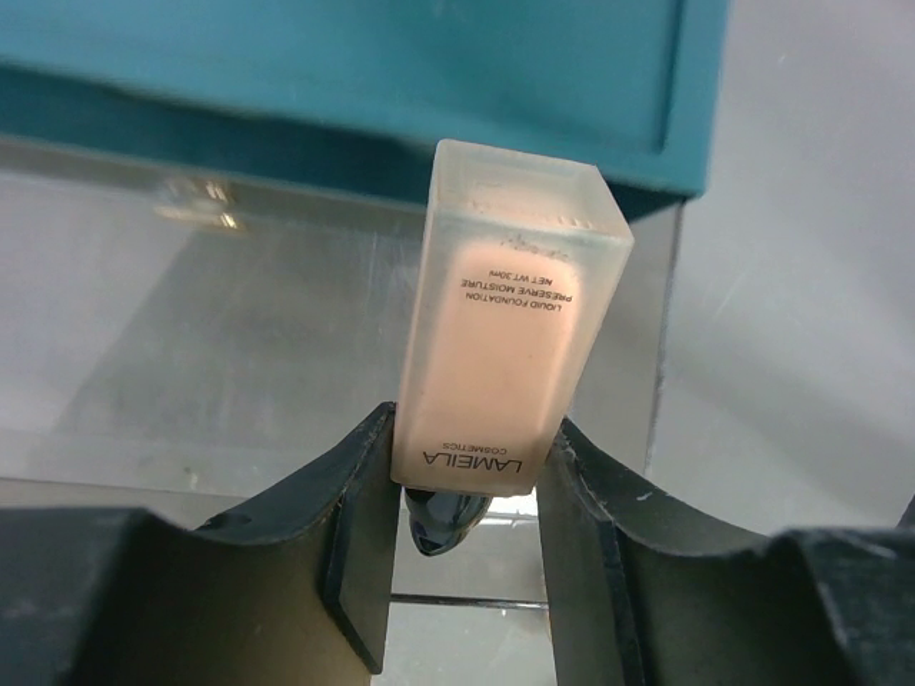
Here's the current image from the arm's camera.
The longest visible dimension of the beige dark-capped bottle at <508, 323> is 73 millimetres.
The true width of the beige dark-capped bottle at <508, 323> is 33 millimetres.
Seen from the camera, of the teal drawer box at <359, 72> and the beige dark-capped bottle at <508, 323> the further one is the teal drawer box.
